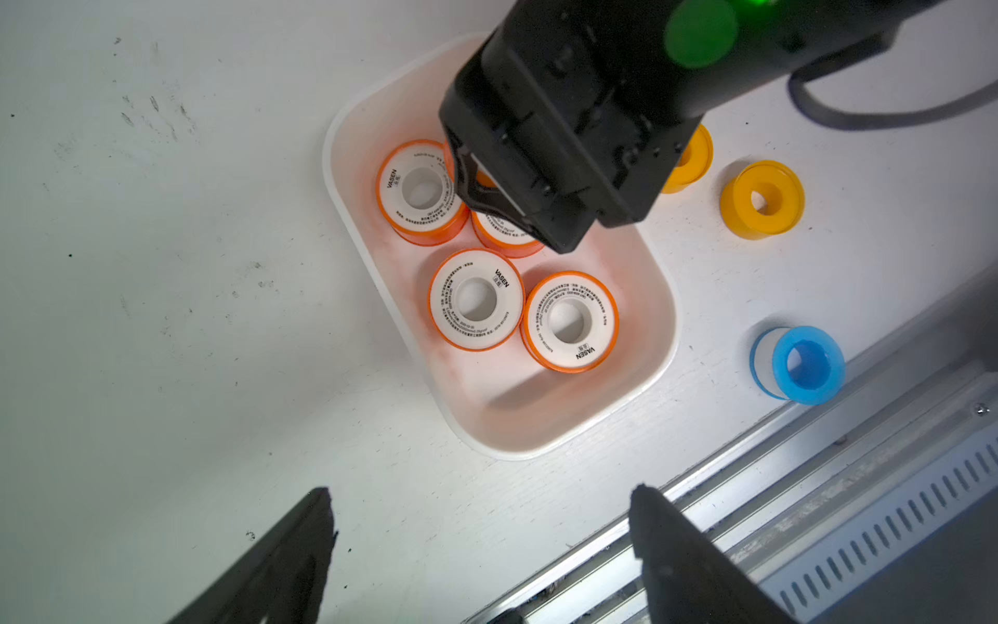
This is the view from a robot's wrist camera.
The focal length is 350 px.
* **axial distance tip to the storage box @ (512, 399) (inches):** 5.9
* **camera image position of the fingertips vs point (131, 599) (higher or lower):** higher
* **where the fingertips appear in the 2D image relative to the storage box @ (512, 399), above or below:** below
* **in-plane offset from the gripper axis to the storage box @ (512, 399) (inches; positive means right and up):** (0.5, -3.7)
